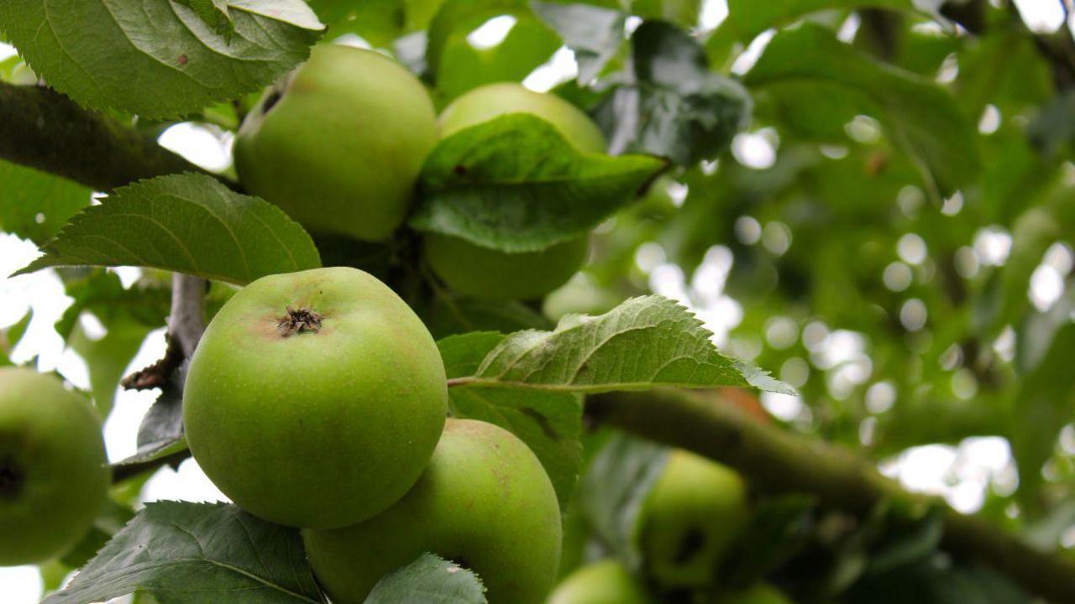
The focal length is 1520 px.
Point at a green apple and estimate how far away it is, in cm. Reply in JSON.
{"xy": [314, 398], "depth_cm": 37.1}
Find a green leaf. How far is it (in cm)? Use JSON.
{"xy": [617, 354], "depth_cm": 41.6}
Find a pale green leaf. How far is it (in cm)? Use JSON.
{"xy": [183, 232], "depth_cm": 41.7}
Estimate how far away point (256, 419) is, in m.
0.370
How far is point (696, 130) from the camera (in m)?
0.536
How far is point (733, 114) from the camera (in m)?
0.541
